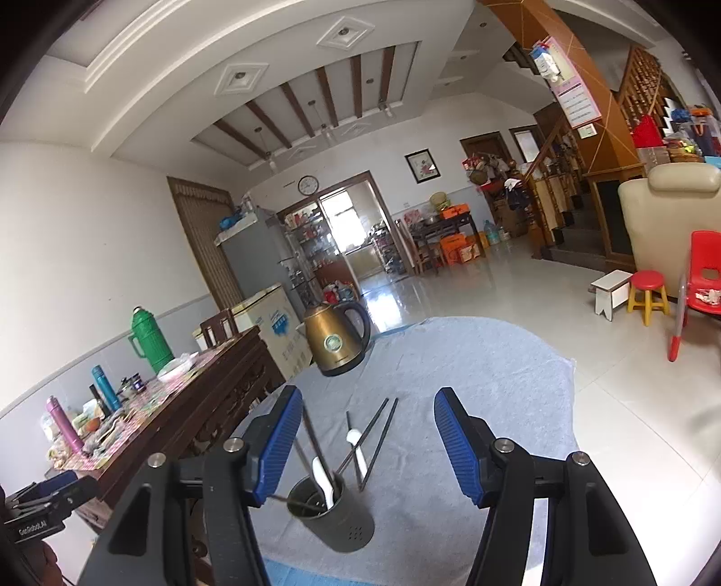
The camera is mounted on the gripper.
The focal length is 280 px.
**Give me the range from the camera to point (207, 180). [m]**
Close to 2.97 meters.

**Camera distance of point (403, 94) in m?**
Approximately 3.06 meters.

**What's the range from the camera to point (295, 145) in m?**
Around 3.47 meters.

**Find the distance between point (420, 267) and the camera. [m]**
4.52 meters from the camera.

**Please compare point (442, 130) and point (189, 392) and say which is nearer to the camera.**
Point (189, 392) is in front.

**distance from camera to point (393, 391) in m?**
0.61 meters, roughly.

